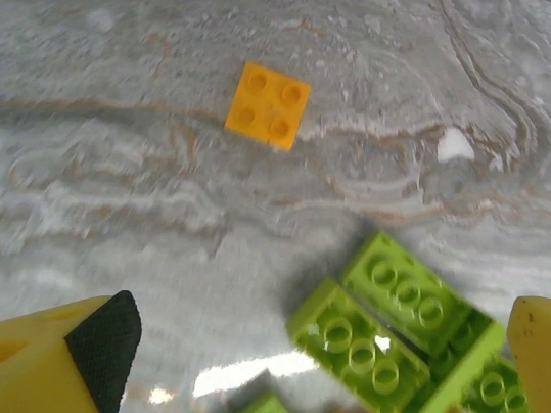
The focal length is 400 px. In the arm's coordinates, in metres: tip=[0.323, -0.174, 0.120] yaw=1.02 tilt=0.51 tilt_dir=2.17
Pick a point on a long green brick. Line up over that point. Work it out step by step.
Long green brick: pixel (332, 328)
Going straight down, the gripper lands at: (273, 244)
Error right in the image: about 0.025 m
Error up in the image: about -0.036 m
Image right, in the arm's axes = (cos(yaw), sin(yaw)) = (cos(1.02), sin(1.02)) = (0.523, 0.852)
Image up, in the arm's axes = (-sin(yaw), cos(yaw)) = (-0.852, 0.523)
Move = error right * image right + error up * image up = 0.025 * (0.523, 0.852) + (-0.036) * (-0.852, 0.523) = (0.044, 0.002) m
Goal = tip + move = (0.323, -0.174) + (0.044, 0.002) = (0.367, -0.172) m
Length of the move = sqrt(0.044^2 + 0.002^2) = 0.044 m
Lined up before the move (within 0.02 m)? 0.044 >= 0.02, so no
